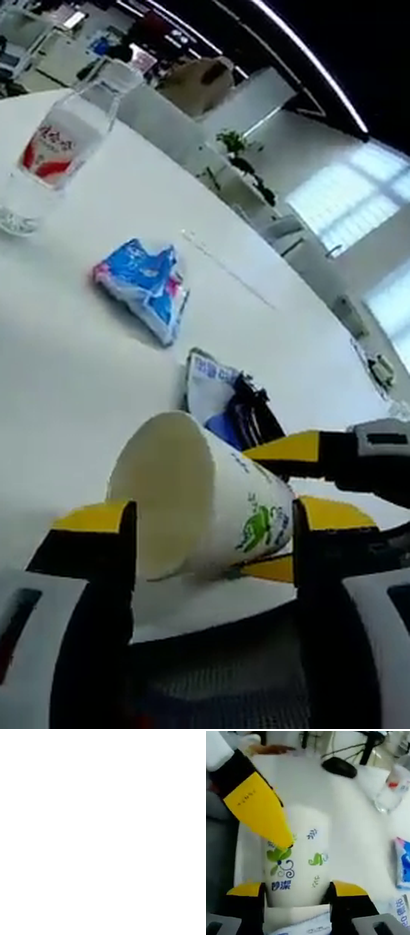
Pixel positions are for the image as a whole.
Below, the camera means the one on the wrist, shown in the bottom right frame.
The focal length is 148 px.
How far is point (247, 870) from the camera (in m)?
0.187
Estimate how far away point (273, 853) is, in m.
0.109
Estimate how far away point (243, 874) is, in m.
0.183
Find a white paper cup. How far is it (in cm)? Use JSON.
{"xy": [296, 852], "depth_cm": 10.4}
